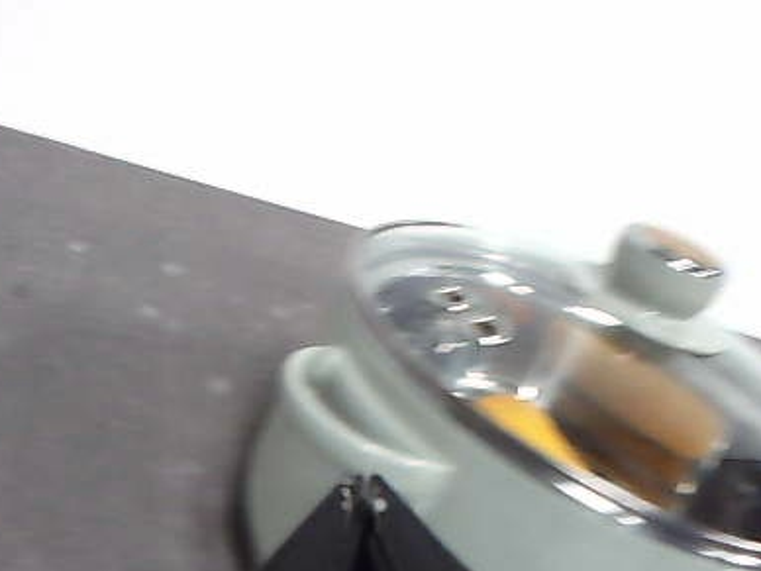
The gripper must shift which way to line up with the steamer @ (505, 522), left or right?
right
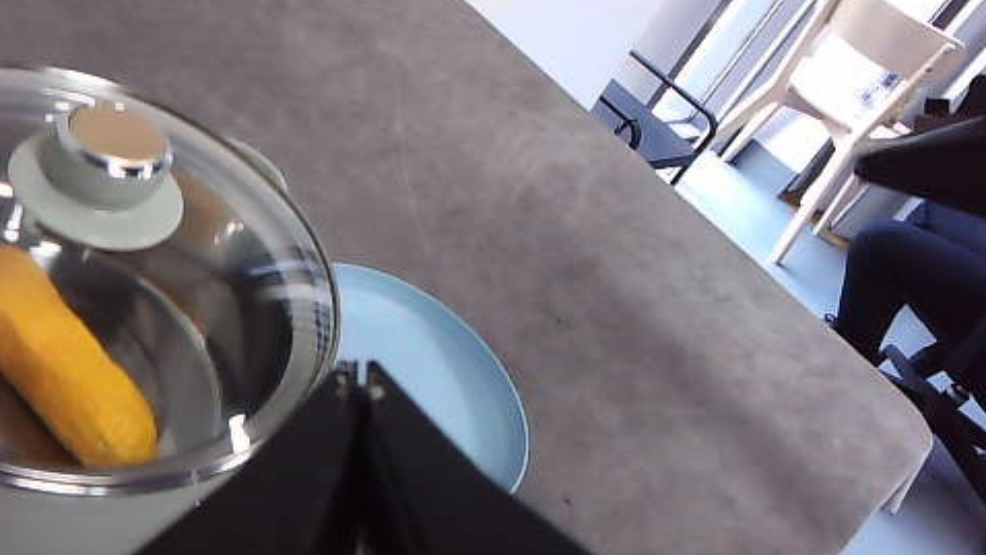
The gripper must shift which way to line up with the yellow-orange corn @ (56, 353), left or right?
left
